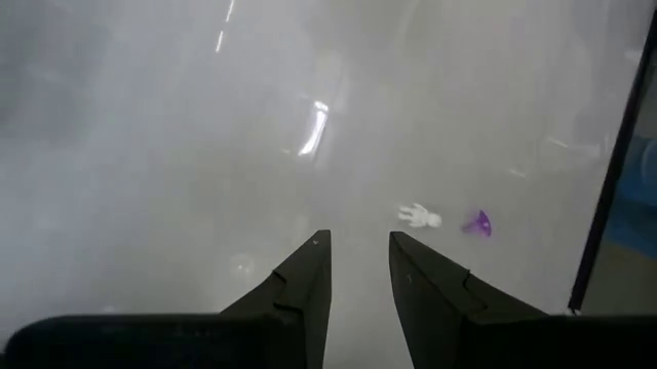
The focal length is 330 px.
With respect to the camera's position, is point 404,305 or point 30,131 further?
point 30,131

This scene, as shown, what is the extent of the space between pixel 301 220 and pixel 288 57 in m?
0.120

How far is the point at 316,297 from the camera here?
0.070 meters

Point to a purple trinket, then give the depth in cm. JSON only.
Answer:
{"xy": [475, 222], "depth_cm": 28.8}

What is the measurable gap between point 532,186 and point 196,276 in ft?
0.959

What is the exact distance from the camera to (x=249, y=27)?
23.2 centimetres

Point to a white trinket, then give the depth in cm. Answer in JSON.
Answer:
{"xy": [420, 214], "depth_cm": 27.5}

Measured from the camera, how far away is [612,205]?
0.321 meters

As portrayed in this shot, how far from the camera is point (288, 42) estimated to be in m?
0.239

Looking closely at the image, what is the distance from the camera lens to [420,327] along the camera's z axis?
0.259 feet

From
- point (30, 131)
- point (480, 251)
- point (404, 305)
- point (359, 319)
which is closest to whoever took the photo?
point (404, 305)

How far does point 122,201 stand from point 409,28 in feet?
0.805

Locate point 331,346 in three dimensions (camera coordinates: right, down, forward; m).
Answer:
(0.000, 0.128, 0.267)

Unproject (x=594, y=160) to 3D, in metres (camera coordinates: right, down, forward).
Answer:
(0.250, -0.026, 0.312)

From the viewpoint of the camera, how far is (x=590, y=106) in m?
0.306

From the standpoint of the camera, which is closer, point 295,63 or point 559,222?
point 295,63

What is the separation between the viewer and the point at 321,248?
9.0 centimetres

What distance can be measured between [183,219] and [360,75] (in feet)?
0.552

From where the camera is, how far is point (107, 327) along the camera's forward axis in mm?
35
